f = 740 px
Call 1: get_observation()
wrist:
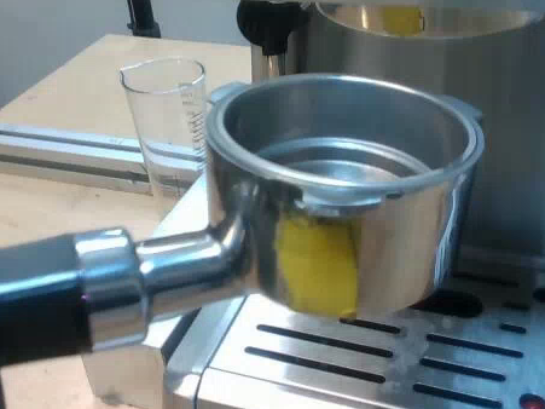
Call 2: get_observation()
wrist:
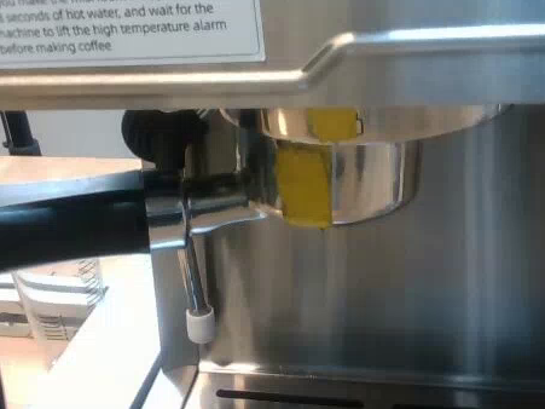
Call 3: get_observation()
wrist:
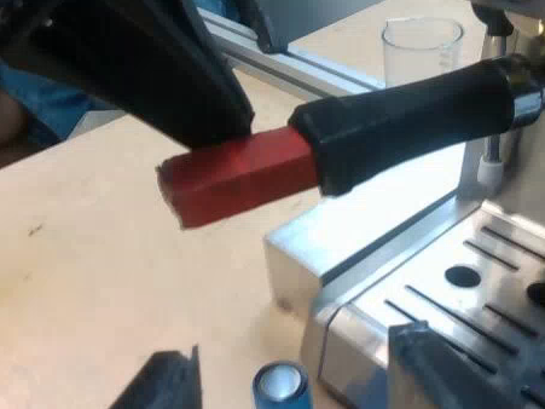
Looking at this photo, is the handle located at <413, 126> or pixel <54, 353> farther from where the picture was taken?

pixel <54, 353>

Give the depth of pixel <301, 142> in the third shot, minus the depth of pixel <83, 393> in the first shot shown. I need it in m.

-0.172 metres

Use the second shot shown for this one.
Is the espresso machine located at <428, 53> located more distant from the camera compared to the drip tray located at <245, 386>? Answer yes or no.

no

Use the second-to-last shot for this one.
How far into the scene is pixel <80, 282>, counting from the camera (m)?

0.404 metres

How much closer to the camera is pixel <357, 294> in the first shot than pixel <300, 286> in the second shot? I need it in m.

0.168 metres

